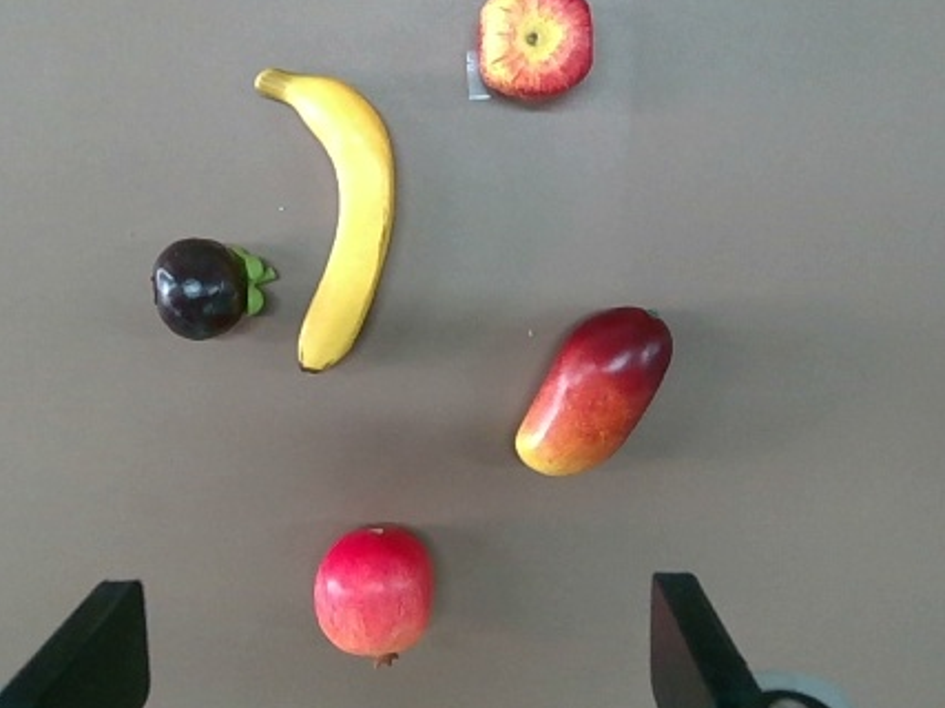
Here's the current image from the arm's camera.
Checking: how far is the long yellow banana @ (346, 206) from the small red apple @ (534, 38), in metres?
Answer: 0.149
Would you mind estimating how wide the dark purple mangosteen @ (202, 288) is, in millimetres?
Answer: 68
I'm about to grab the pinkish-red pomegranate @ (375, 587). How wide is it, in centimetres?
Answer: 7.7
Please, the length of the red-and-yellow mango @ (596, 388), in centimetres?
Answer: 11.7
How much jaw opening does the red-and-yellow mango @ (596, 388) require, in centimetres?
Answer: 6.4
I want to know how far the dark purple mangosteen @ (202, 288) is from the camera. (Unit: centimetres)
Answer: 51.1
